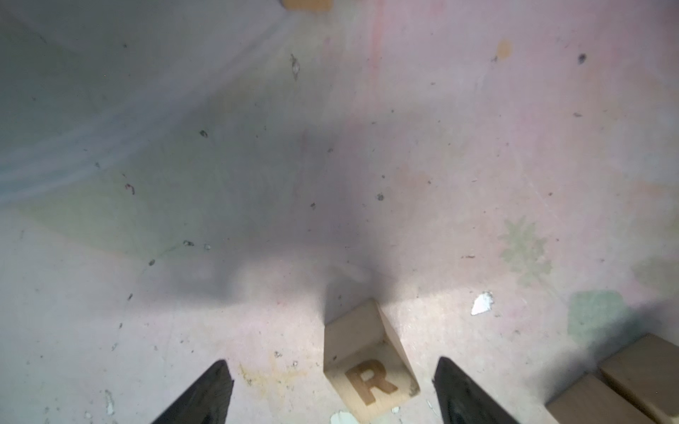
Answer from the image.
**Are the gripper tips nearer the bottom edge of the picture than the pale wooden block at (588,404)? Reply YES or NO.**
NO.

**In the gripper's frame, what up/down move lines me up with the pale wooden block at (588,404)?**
Move 40 millimeters down.

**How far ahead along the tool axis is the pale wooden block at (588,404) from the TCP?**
Roughly 6 millimeters ahead of the tips.

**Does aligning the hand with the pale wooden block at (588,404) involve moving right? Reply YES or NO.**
YES

